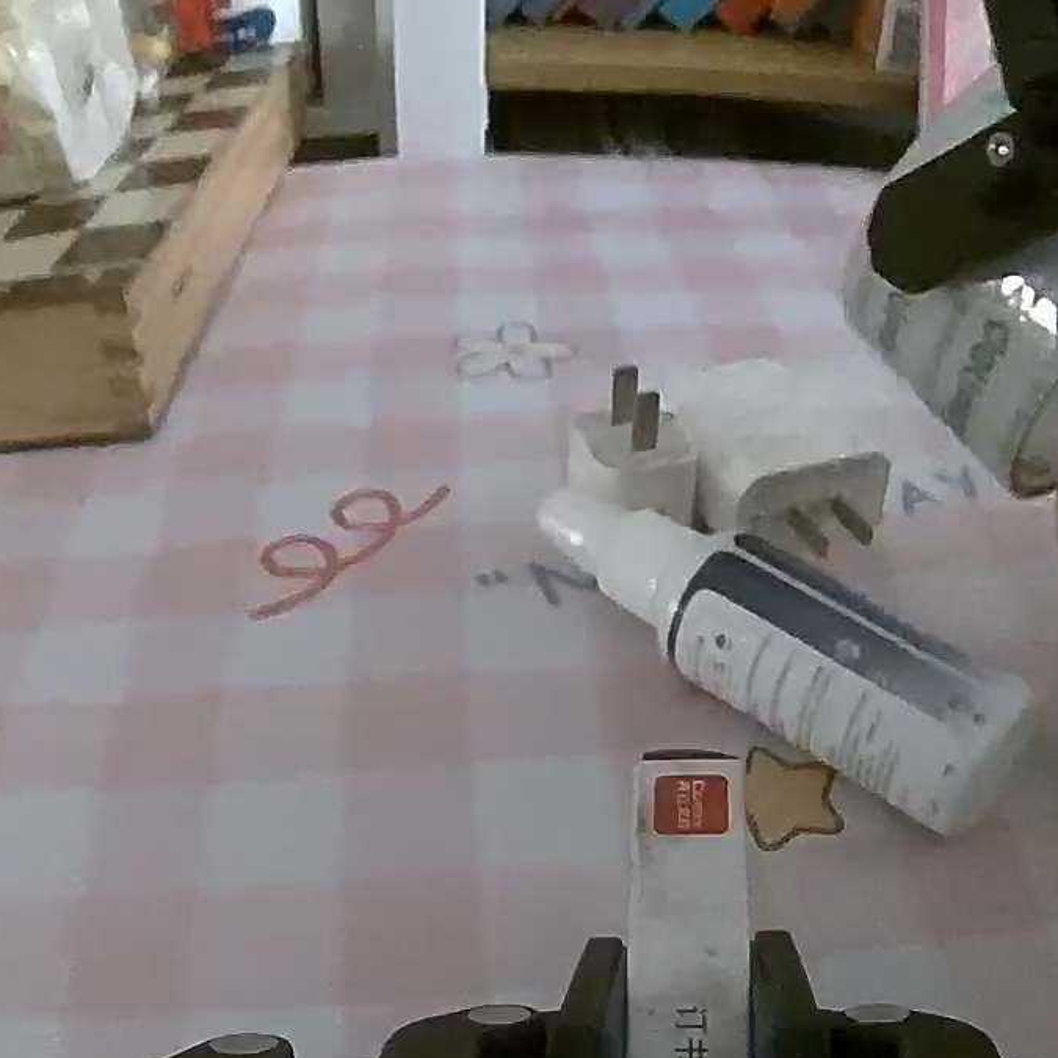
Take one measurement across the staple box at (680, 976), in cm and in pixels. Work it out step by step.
Physical size ≈ 1.3 cm
Edge pixels: (625, 976), (752, 978)
Size in pixels = √((752 - 625)² + (978 - 976)²) = 127 px
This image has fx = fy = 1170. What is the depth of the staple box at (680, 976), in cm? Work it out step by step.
Depth = focal length · physical size / size in pixels = 1170 · 1.3 / 127 = 12.0 cm
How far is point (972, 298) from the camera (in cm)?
17.4
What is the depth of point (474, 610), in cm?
26.9
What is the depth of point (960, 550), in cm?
30.2
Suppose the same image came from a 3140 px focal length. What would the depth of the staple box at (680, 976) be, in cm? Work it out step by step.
Depth = focal length · physical size / size in pixels = 3140 · 1.3 / 127 = 32.1 cm
